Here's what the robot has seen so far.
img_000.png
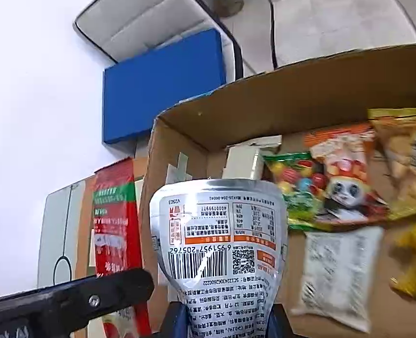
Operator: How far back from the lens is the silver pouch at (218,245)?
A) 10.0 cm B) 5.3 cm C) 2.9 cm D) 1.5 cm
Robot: A
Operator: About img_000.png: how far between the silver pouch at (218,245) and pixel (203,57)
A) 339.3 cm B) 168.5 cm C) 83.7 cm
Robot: C
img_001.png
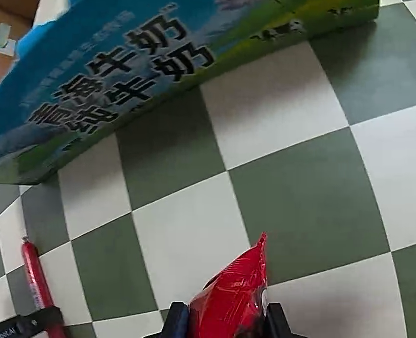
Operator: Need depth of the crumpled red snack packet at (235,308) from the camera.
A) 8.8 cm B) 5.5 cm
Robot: A
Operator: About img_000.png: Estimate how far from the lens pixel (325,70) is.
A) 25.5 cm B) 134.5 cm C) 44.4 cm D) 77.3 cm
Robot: A
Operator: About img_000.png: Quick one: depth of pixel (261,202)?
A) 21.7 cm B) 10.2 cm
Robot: B
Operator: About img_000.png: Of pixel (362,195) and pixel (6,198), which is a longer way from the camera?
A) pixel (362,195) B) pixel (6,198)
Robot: B
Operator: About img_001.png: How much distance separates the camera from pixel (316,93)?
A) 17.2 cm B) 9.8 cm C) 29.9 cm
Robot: A
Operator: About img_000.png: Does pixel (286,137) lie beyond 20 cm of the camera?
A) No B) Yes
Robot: B
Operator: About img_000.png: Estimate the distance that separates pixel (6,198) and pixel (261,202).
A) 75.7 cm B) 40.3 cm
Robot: A
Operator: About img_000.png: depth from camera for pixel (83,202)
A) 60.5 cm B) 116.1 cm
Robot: A
